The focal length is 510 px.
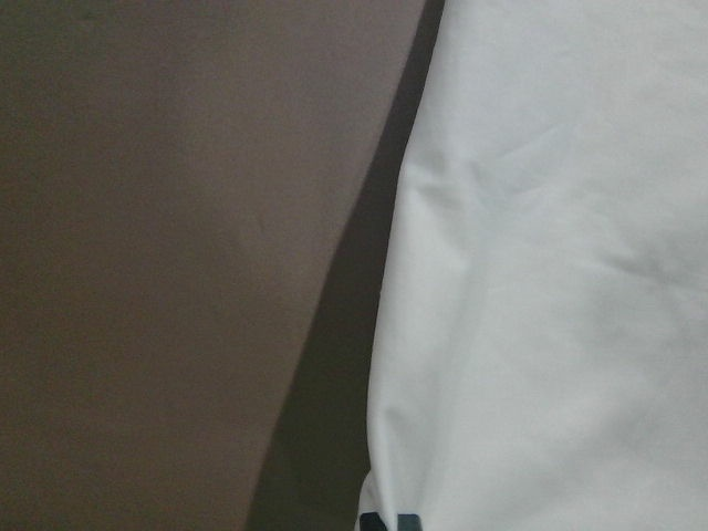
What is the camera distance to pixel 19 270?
0.651ft

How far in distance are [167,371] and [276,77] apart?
127 millimetres

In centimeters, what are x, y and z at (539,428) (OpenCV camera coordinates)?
(7.6, 6.6, 21.1)

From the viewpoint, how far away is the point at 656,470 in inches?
8.59

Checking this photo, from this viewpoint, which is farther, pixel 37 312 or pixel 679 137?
pixel 679 137

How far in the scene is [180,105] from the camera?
210 millimetres

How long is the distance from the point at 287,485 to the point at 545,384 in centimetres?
11.3

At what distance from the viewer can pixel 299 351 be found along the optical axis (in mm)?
208

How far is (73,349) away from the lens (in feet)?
0.65

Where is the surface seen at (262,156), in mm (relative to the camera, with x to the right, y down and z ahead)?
(-38, -46, 212)

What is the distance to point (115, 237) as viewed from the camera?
20.3cm

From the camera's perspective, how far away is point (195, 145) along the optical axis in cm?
20.9

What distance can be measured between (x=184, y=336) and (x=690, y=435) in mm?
217

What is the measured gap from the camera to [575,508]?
0.21m

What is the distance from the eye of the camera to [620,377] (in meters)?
0.22

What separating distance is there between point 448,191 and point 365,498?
11.9 centimetres

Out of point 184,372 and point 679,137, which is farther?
point 679,137

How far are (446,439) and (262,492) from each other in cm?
7.5

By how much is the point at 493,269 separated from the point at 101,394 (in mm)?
164

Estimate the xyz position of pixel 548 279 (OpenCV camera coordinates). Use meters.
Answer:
(0.082, 0.005, 0.218)

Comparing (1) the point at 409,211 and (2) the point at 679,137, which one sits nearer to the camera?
(1) the point at 409,211
